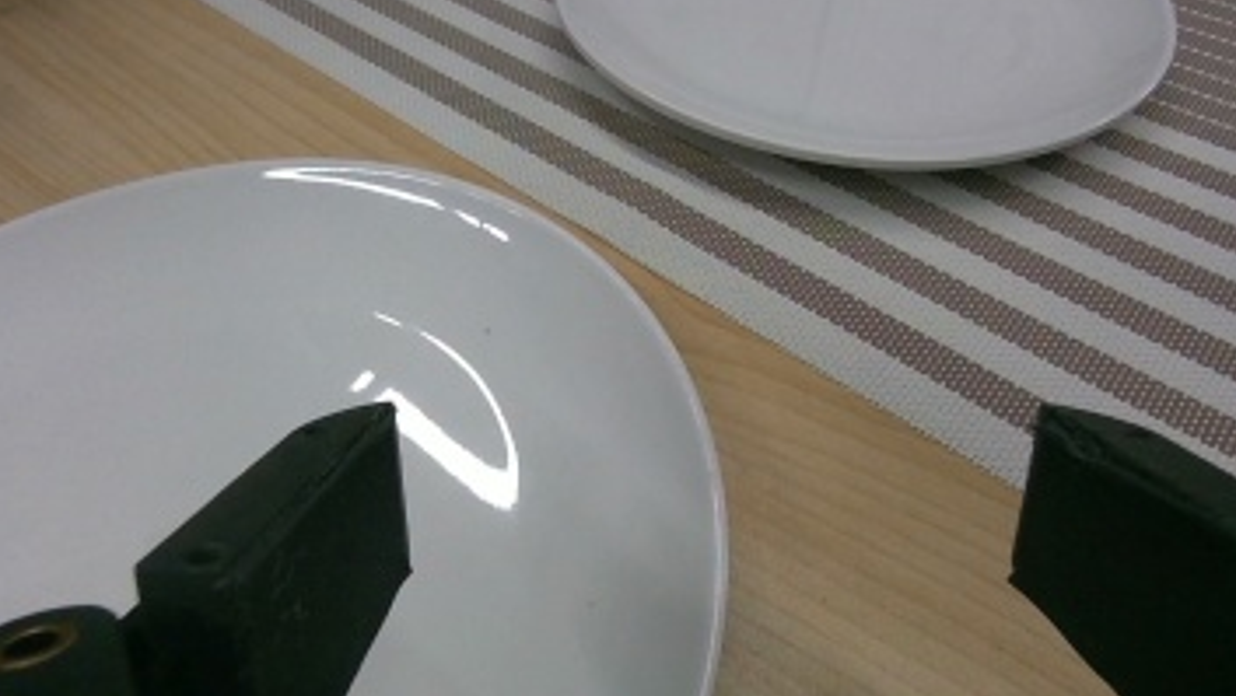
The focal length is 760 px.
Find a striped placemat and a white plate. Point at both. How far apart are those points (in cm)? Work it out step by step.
Striped placemat: at (1136, 278), depth ≈ 19.8 cm
White plate: at (870, 68), depth ≈ 24.8 cm
Offset across the image ≈ 9.4 cm
Depth offset = 24.8 - 19.8 = 5.0 cm
Straight-line distance = √(offset across the image² + depth offset²) = √(9.4² + 5.0²) = 10.6 cm
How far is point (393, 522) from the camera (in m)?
0.090
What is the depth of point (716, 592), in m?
0.126
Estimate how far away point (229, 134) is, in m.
0.237
